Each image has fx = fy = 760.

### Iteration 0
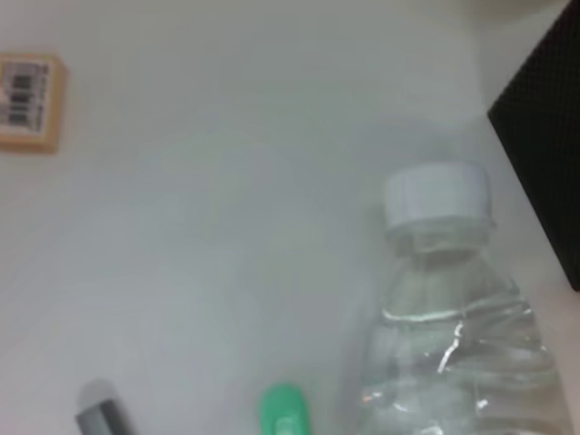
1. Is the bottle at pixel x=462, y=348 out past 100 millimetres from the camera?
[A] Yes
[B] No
[A]
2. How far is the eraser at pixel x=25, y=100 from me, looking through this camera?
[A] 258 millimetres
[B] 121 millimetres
[A]

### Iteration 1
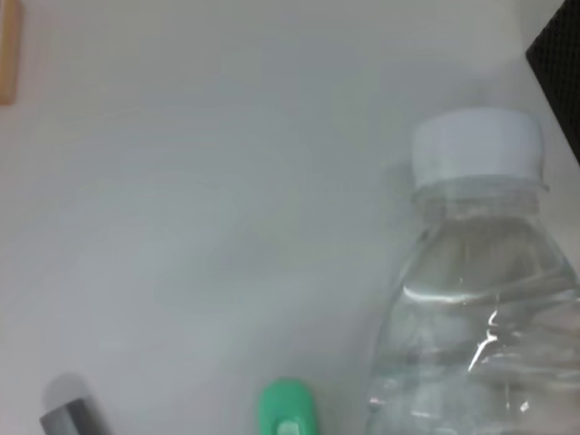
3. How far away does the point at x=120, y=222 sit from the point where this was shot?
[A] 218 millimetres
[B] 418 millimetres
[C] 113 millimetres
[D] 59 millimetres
[A]
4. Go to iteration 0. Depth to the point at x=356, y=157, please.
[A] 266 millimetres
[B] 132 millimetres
[A]
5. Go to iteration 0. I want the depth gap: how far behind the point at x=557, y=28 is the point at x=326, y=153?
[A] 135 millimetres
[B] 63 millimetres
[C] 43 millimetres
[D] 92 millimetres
[B]
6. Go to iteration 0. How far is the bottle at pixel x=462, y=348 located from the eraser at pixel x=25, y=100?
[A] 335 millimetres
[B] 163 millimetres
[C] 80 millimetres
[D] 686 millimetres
[B]
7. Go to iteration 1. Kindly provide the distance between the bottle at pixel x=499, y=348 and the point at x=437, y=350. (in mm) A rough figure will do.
15 millimetres
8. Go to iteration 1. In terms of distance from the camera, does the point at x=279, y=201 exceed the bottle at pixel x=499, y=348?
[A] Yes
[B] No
[A]
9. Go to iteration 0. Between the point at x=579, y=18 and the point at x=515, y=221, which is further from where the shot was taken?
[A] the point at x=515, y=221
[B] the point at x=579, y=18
[A]
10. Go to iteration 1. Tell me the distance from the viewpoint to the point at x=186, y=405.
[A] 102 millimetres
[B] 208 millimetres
[B]
